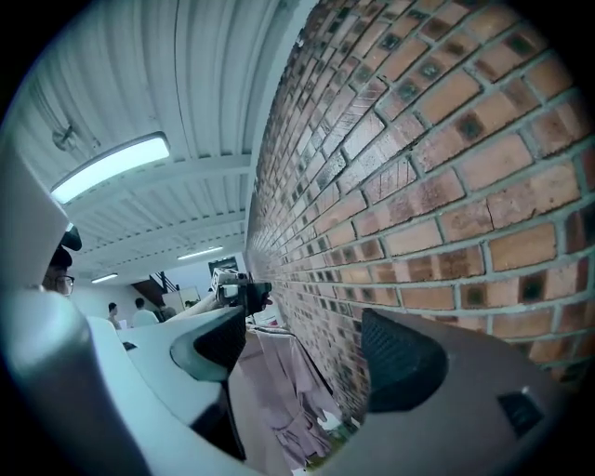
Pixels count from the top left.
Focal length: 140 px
(1) Ranking pixel column 188, row 281 and pixel column 371, row 132 by distance from the camera, which comes out farther? Reply in plain English.
Solution: That's pixel column 188, row 281.
(2) Estimate how far from the lens pixel column 362, row 150 is. Reply in plain English.
Solution: Approximately 265 mm.
(3) Tell me how far into the scene pixel column 376, row 176 sits, measured from the camera. Reply in plain English.
Solution: 256 mm, roughly.
(4) What depth does the camera see pixel column 406, row 135 at? Reply in plain English.
Solution: I'd estimate 175 mm.
(5) Which has the larger depth value, pixel column 172, row 187 or pixel column 350, row 151? Reply in plain English.
Solution: pixel column 172, row 187
(6) From pixel column 350, row 151, how far is pixel column 406, row 135? Reply in plain English.
Solution: Around 138 mm, point to point.
(7) What distance is there between pixel column 172, row 187 and pixel column 376, row 176? Reply in plain English.
Solution: I'd say 2093 mm.
